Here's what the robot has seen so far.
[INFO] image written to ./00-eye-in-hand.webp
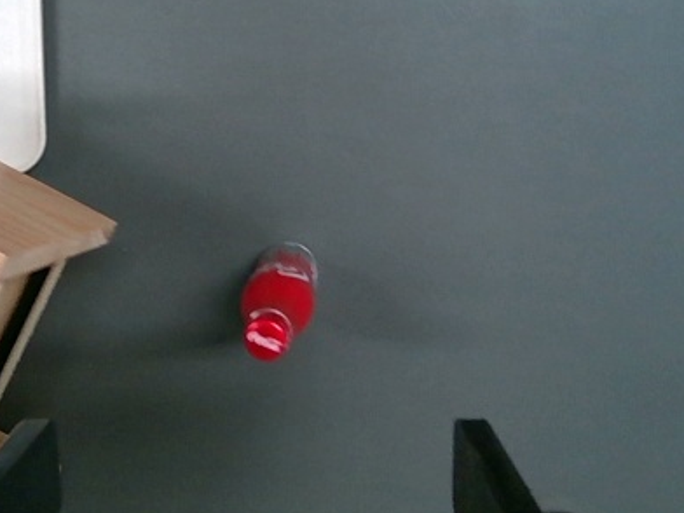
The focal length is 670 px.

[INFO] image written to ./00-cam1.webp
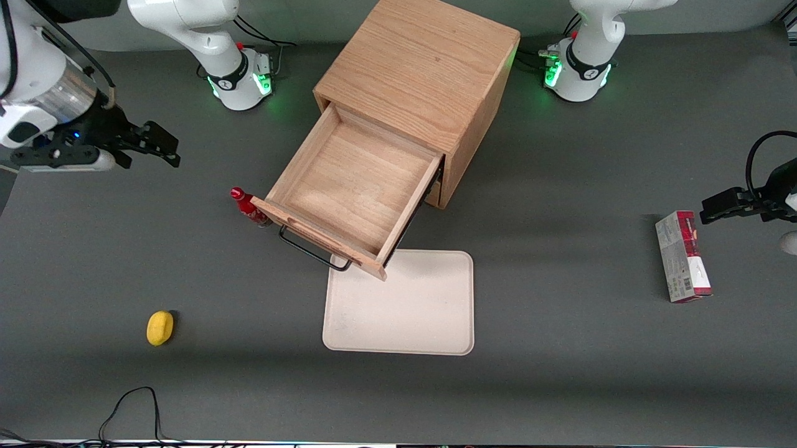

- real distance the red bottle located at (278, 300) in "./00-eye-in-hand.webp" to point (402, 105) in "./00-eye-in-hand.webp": 22 centimetres
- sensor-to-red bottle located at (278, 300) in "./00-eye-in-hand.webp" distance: 47 centimetres
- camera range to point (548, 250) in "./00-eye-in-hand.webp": 61 centimetres
